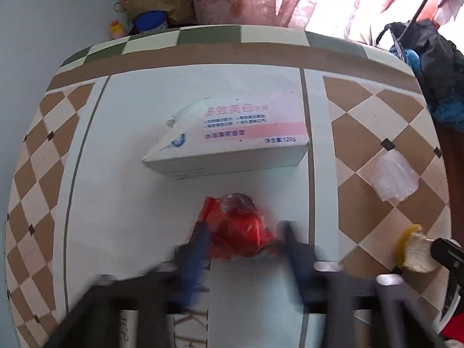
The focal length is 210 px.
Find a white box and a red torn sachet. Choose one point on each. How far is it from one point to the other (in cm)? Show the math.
White box: pixel (243, 132), depth ≈ 13.7 cm
Red torn sachet: pixel (240, 232), depth ≈ 11.2 cm
Gap across the image ≈ 5.8 cm
Depth gap = 13.7 − 11.2 = 2.5 cm
Distance = √(gap across the image² + depth gap²) = √(5.8² + 2.5²) = 6.3 cm
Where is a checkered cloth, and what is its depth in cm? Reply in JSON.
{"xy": [373, 119], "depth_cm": 18.0}
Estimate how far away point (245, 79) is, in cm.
19.4
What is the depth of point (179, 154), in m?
0.134
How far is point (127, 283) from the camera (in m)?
0.066
